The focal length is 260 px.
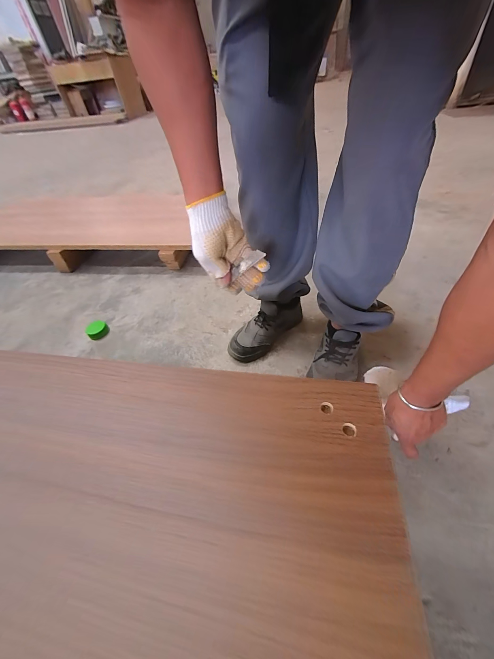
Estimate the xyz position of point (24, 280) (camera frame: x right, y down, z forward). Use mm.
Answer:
(-875, -192, 1012)

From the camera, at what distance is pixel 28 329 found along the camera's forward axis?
83.0cm

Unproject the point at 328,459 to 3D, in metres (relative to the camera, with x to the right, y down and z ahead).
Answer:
(0.070, 0.111, 0.219)

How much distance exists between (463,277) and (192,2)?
459 millimetres

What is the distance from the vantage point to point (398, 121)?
1.058ft

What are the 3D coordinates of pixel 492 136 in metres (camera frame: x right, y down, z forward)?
(1.690, -1.327, 1.770)

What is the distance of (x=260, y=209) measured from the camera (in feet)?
1.609

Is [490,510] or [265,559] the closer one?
[265,559]

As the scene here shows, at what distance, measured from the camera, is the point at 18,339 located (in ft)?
2.654

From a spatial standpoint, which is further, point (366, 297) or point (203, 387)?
point (366, 297)

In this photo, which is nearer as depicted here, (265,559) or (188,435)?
(265,559)

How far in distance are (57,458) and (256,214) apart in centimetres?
47.1

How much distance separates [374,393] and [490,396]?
0.539m

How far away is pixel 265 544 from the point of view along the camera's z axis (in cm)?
19.3

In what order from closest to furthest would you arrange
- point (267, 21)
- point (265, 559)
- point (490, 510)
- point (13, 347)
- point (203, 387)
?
1. point (265, 559)
2. point (203, 387)
3. point (267, 21)
4. point (490, 510)
5. point (13, 347)

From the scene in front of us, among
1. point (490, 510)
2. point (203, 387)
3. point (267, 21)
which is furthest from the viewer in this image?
point (490, 510)

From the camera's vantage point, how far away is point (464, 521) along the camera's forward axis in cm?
42.8

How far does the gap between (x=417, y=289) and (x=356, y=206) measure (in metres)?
0.581

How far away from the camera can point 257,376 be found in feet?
0.915

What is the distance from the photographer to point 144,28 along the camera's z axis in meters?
0.289

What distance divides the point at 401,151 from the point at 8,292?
126.4 cm

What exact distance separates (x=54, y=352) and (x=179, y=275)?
1.539 feet

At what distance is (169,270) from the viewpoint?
1004mm
